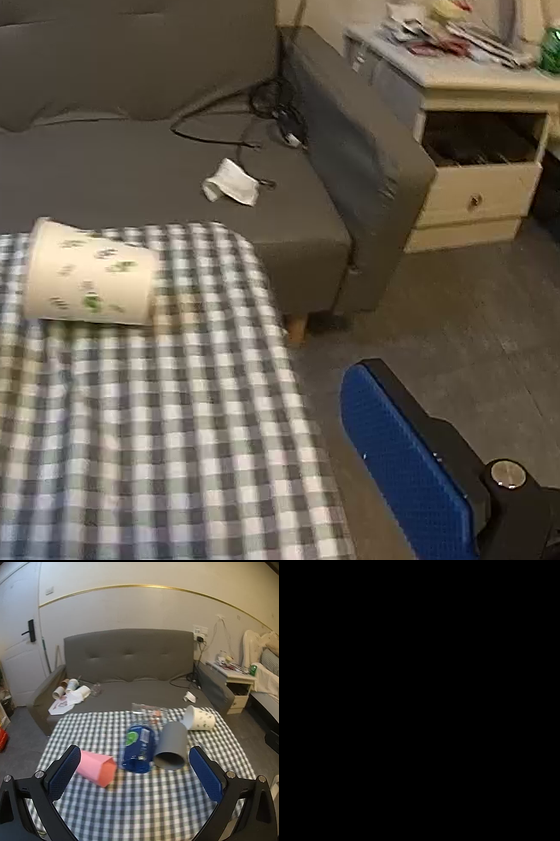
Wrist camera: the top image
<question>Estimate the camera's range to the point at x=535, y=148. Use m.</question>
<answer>About 1.258 m.</answer>
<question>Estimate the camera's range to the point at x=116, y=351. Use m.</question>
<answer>About 0.341 m.</answer>
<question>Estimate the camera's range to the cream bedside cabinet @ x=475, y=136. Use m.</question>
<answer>About 1.426 m.</answer>
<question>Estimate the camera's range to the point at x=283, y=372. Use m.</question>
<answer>About 0.348 m.</answer>
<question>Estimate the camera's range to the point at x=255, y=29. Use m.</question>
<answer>About 1.050 m.</answer>
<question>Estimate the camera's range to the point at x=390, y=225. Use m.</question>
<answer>About 0.821 m.</answer>
